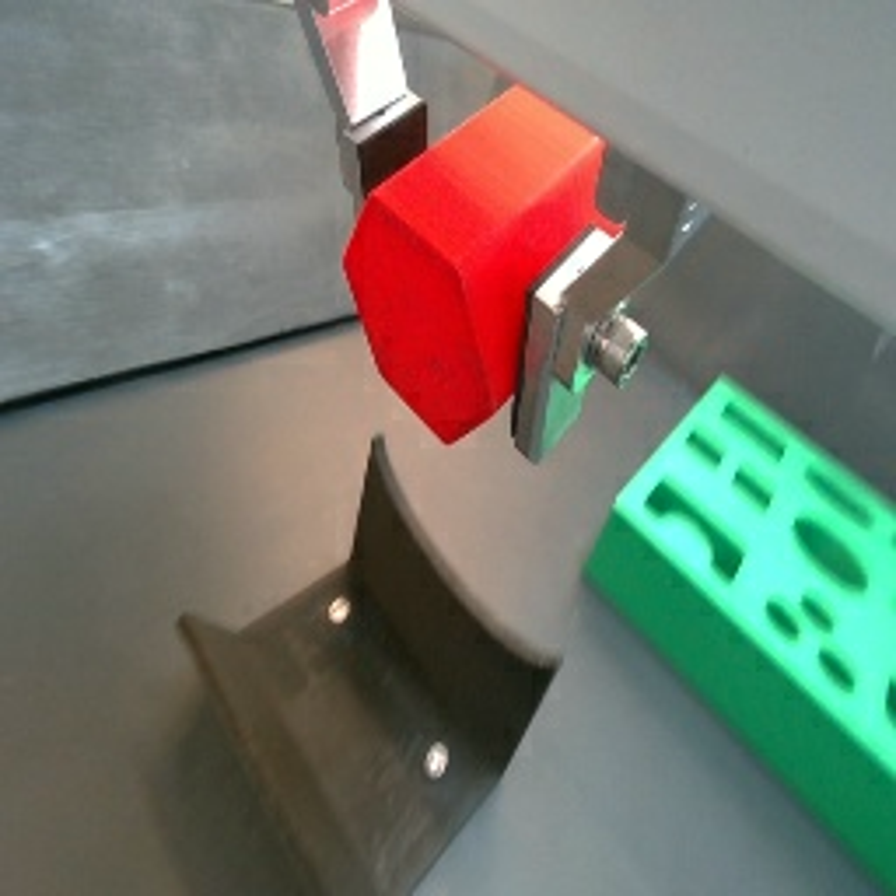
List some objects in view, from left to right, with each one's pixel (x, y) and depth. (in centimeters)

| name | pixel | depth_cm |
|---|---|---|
| black curved bracket | [372, 712] | 26.1 |
| green block with holes | [750, 558] | 34.5 |

